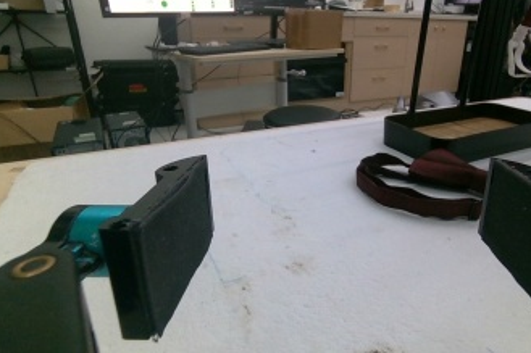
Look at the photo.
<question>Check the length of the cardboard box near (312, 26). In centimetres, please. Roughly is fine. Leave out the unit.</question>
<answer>26</answer>
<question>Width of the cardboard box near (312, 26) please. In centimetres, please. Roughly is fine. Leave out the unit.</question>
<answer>17</answer>
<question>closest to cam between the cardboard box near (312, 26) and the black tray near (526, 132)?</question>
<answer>black tray</answer>
